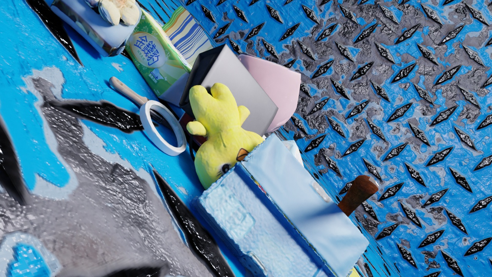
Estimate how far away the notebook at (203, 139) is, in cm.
70.0
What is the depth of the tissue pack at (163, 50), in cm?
71.5
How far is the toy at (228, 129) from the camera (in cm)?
56.7
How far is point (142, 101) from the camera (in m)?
0.560
